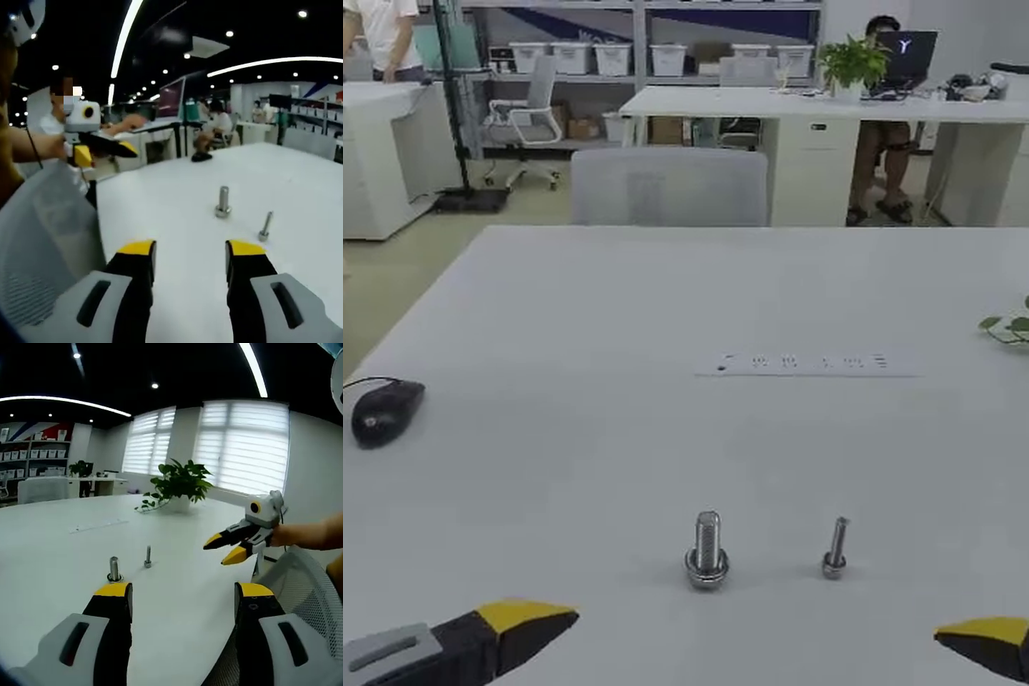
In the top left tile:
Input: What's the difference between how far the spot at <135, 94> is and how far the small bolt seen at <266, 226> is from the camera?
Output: 146.8 in
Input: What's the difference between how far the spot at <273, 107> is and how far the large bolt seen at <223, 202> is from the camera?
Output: 62.9 in
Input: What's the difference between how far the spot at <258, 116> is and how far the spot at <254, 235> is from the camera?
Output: 83.1 in
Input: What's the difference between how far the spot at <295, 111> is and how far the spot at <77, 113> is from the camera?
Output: 71.1 in
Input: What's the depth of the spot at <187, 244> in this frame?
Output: 9.6 in
